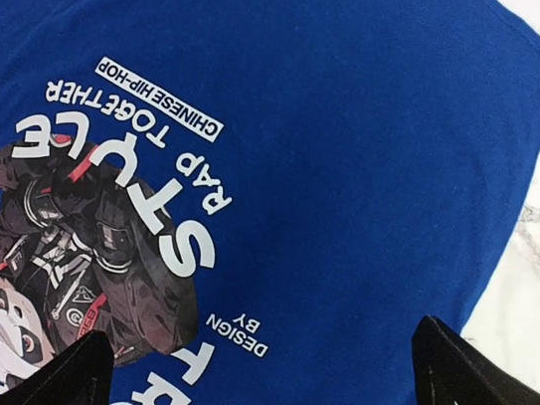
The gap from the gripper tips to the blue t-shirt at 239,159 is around 11.2 centimetres.
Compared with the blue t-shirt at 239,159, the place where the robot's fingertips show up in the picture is lower.
